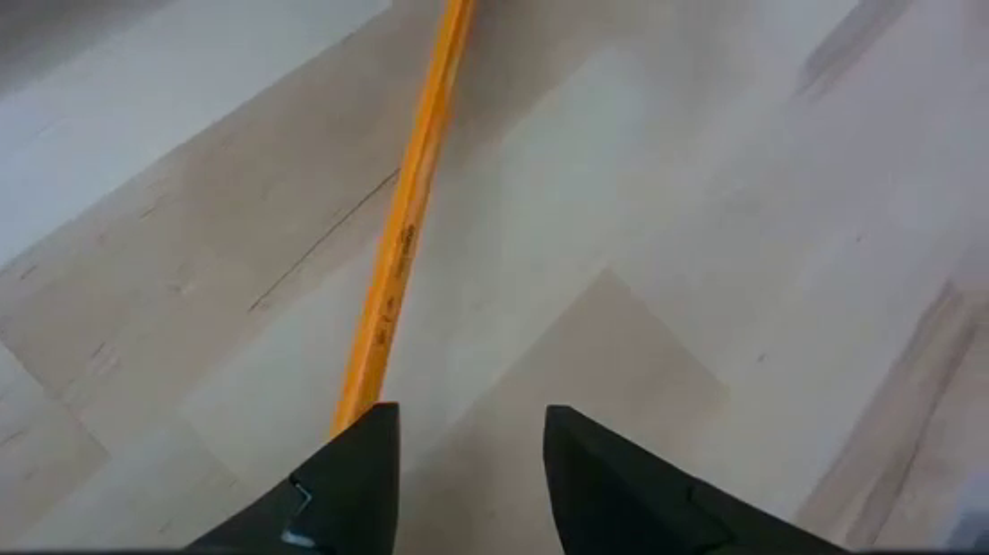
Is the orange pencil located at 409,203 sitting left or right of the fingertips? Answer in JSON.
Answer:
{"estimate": "left"}
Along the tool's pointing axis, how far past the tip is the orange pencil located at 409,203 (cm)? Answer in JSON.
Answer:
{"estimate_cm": 3.6}
